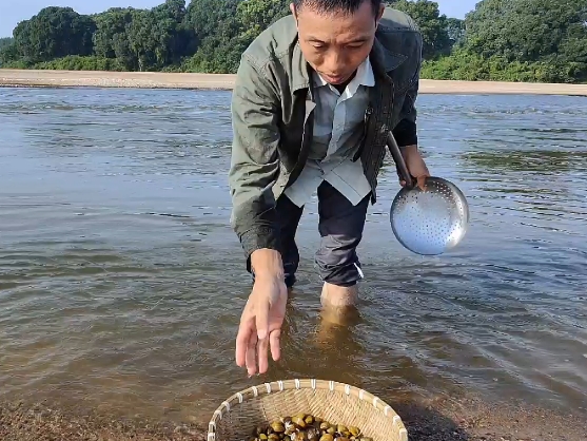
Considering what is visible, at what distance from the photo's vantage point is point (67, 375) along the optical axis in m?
3.03

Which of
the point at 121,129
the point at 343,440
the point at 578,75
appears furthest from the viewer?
the point at 578,75

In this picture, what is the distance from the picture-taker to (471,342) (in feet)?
11.9

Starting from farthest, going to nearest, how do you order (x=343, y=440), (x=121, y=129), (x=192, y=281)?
(x=121, y=129), (x=192, y=281), (x=343, y=440)

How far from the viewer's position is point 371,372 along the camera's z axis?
3.24m

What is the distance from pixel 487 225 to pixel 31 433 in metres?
4.84

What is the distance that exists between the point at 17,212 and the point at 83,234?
1103mm

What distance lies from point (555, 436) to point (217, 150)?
29.9 feet

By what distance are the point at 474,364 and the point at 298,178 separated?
1381 millimetres

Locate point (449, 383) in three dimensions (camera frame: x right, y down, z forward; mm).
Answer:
(783, 822, 3178)

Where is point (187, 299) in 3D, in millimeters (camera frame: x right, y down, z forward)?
(-714, 522, 4049)

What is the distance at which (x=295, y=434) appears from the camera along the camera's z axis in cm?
248

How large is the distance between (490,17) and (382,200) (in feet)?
196

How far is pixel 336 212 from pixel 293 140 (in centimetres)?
83

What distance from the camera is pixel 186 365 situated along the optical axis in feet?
10.5

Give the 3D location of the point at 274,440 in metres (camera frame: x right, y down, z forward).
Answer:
(-0.08, 0.87, 2.45)

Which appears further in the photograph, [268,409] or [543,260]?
[543,260]

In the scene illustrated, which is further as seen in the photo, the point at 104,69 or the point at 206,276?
the point at 104,69

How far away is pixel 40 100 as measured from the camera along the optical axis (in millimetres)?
22177

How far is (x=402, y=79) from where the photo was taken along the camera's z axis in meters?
2.94

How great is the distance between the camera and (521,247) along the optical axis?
548 centimetres

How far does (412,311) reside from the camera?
4027mm

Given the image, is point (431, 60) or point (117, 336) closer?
point (117, 336)
